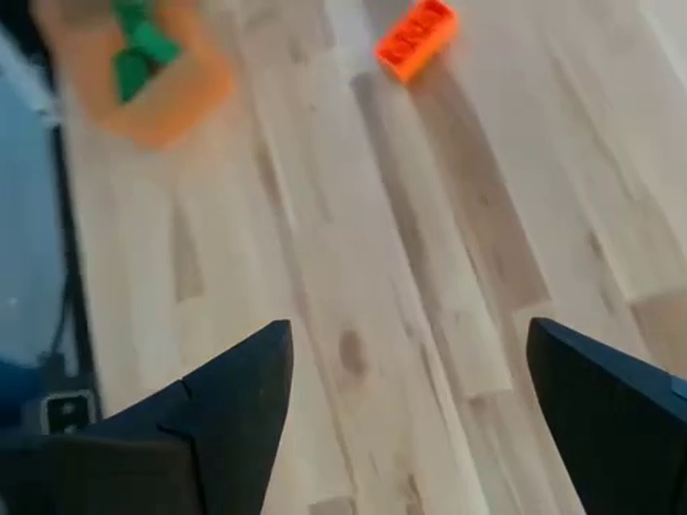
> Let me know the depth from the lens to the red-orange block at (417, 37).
About 36.5 centimeters.
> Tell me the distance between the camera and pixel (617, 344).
Depth: 29.8 centimeters.
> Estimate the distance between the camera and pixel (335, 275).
I'd say 37.9 centimeters.
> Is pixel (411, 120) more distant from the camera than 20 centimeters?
Yes
